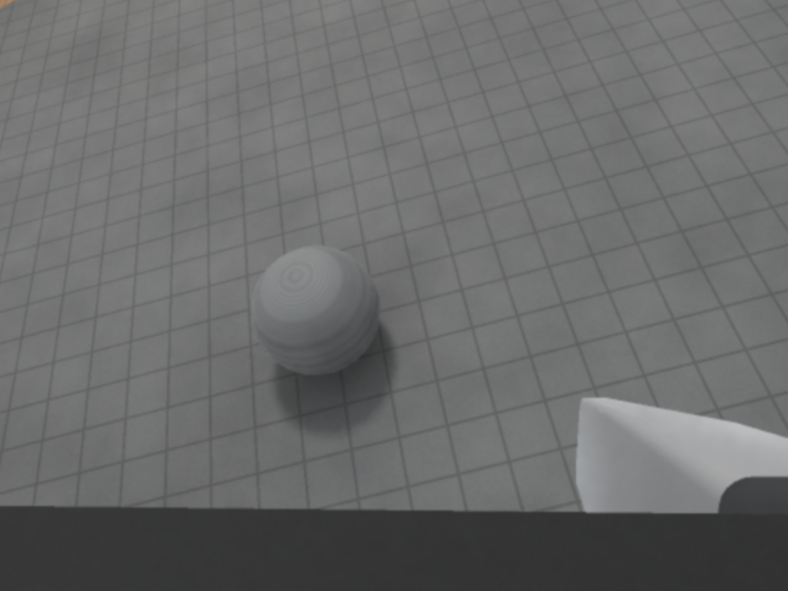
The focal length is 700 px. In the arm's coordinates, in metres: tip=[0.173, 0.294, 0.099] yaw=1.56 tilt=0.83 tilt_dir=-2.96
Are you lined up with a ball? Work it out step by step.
Ball: pixel (316, 310)
Going straight down, the gripper lands at: (392, 562)
Gap right in the picture ≈ -0.017 m
Gap up in the picture ≈ 0.064 m
Picture right, in the arm's axes = (cos(yaw), sin(yaw)) = (cos(1.56), sin(1.56)) = (0.011, 1.000)
Picture up, in the arm's axes = (-sin(yaw), cos(yaw)) = (-1.000, 0.011)
Move = gap right · picture right + gap up · picture up = -0.017 · (0.011, 1.000) + 0.064 · (-1.000, 0.011) = (-0.064, -0.016) m
New position = tip + move = (0.173, 0.294) + (-0.064, -0.016) = (0.109, 0.278) m
Distance to move = √((-0.064)² + (-0.016)²) = 0.066 m
Lined up (within 0.02 m)? 0.066 ≥ 0.02, so no
